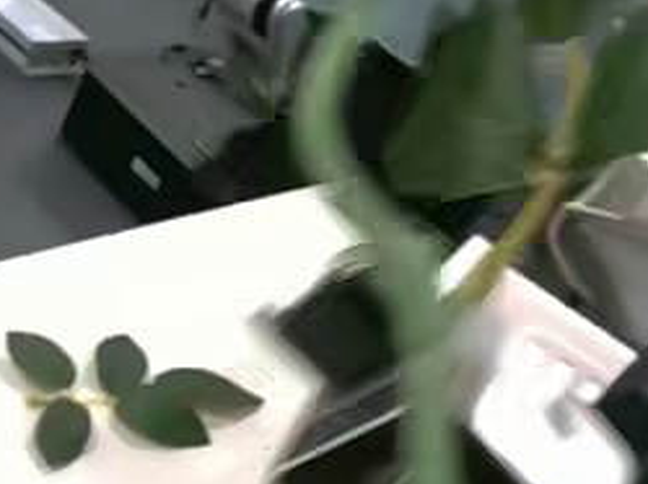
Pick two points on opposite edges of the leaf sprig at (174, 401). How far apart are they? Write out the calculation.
True span ~ 14.3 cm
Edges: (29, 401), (260, 401)
Span in the image = 260 - 29 = 231 px
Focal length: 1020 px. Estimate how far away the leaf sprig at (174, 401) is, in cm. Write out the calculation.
Depth = focal length * true span / span in the image = 1020 * 14.3 / 231 = 63.1 cm
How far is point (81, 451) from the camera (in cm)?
53.5
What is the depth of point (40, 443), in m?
0.52
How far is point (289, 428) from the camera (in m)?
0.64
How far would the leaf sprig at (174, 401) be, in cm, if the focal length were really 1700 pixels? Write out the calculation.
Depth = focal length * true span / span in the image = 1700 * 14.3 / 231 = 105.2 cm
